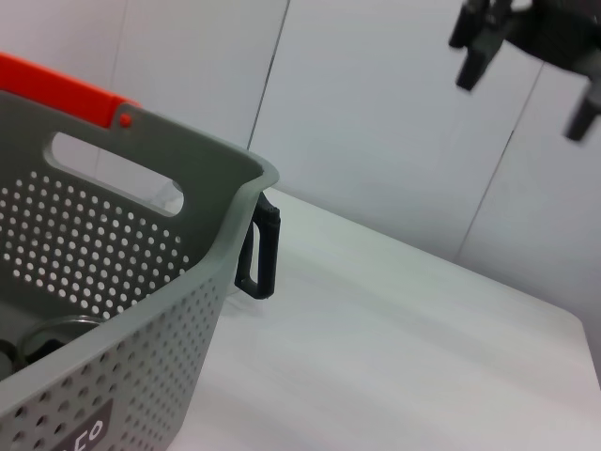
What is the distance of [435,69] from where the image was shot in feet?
2.833

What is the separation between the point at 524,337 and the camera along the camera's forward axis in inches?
28.85

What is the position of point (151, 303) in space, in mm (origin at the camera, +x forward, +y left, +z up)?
(234, 58, -31)

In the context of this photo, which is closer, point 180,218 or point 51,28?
point 180,218

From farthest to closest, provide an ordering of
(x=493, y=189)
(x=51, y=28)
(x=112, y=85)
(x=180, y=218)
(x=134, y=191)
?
(x=493, y=189), (x=134, y=191), (x=112, y=85), (x=51, y=28), (x=180, y=218)

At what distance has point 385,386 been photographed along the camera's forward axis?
20.85 inches

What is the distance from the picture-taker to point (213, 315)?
13.54 inches

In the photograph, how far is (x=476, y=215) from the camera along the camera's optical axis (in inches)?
35.64

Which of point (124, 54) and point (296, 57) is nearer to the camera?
point (124, 54)

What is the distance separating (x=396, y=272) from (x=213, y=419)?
0.439 metres

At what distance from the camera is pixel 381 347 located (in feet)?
1.952

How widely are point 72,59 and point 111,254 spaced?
0.760ft

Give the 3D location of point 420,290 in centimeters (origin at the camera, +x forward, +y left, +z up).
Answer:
(76.7, -16.8, -8.2)

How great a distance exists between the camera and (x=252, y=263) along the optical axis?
61.5 cm

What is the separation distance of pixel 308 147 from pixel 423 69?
0.218 meters

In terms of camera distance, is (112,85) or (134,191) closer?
(112,85)

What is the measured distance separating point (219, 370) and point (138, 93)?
0.342 m

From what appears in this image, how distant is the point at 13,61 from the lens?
395mm

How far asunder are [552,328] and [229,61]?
1.914ft

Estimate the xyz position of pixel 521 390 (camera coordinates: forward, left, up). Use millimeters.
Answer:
(606, -238, -169)

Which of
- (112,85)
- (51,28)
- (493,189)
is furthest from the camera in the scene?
(493,189)

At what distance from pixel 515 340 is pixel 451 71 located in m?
0.402

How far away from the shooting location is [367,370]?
0.544 m
